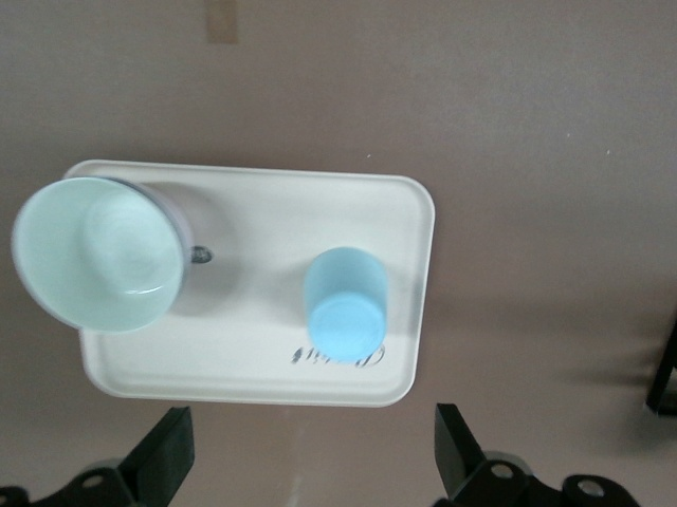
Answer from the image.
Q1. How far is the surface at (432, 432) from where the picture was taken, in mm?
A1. Seen from the camera, the surface at (432, 432) lies at a depth of 417 millimeters.

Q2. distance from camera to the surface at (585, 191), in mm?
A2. Along the camera's viewing axis, the surface at (585, 191) is 347 millimeters out.

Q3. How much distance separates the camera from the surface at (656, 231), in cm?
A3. The surface at (656, 231) sits 35.9 centimeters from the camera.

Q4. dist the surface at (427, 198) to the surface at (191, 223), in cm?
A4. A straight line from the surface at (427, 198) to the surface at (191, 223) would be 19.8 centimeters long.

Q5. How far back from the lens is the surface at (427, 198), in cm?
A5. The z-distance from the camera to the surface at (427, 198) is 33.8 centimeters.

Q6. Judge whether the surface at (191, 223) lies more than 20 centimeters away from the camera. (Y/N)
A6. Y

